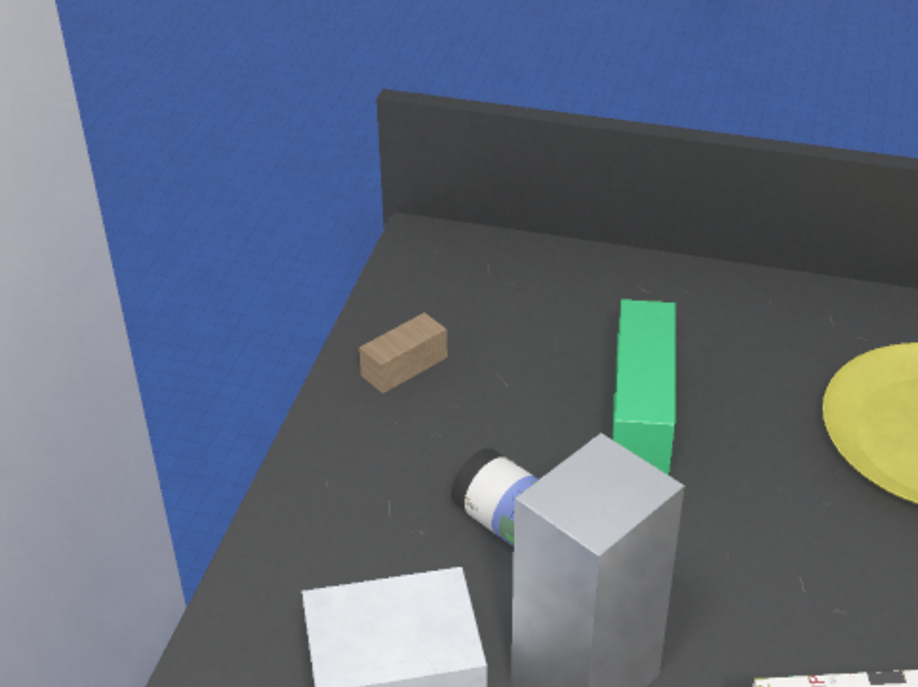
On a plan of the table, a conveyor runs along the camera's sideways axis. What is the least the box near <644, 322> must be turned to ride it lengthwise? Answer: roughly 83 deg
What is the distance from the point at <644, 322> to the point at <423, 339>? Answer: roughly 19.2 cm
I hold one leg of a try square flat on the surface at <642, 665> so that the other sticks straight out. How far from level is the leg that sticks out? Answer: roughly 0 deg
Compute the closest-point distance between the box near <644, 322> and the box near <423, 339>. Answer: roughly 15.1 cm
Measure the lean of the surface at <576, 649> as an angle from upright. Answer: roughly 0 deg
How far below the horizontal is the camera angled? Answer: roughly 40 deg
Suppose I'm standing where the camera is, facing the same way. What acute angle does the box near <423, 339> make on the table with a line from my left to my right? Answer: roughly 40 deg
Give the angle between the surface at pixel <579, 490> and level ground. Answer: roughly 0 deg
